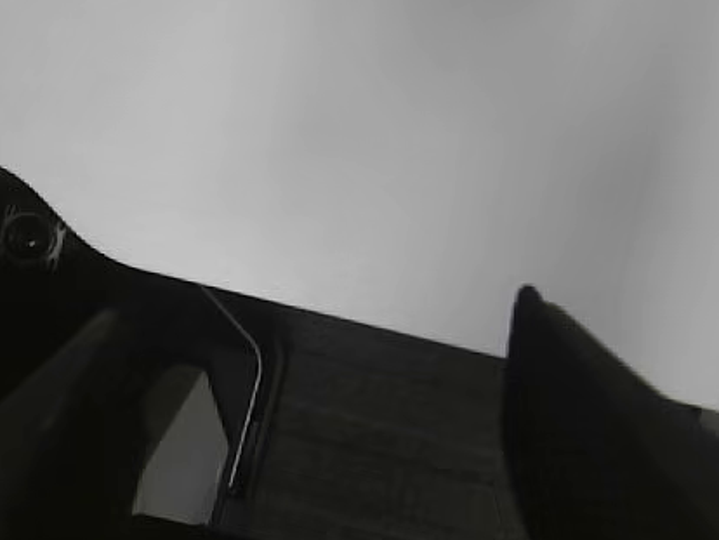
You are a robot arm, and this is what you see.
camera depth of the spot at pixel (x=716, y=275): 31 cm
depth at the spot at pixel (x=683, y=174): 31 cm
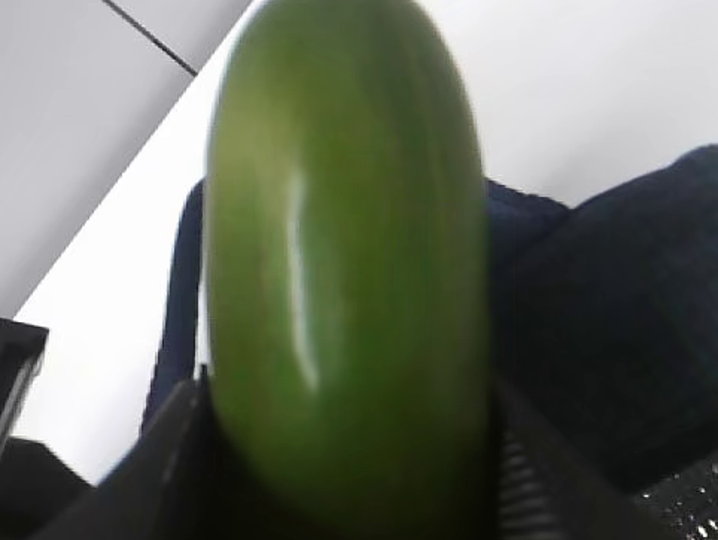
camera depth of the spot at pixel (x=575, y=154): 38 cm
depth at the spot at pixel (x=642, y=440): 13 cm
